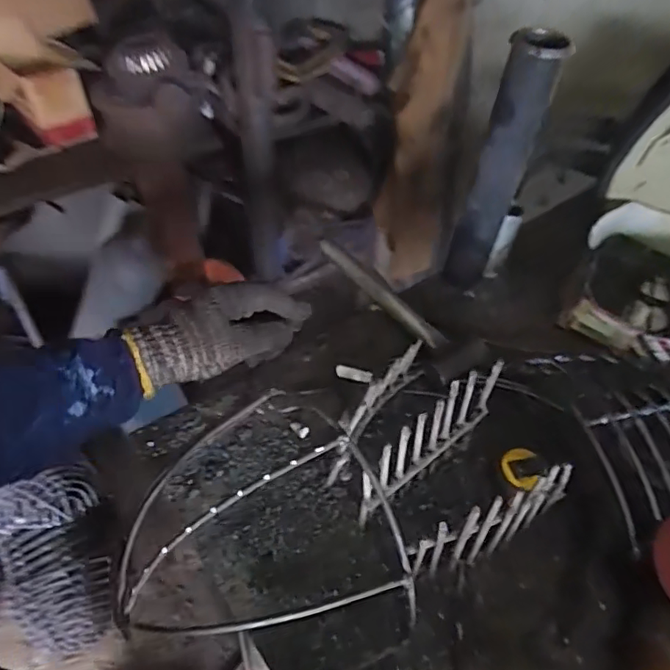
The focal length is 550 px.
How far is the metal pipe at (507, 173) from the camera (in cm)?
58.6
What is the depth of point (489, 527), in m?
0.427
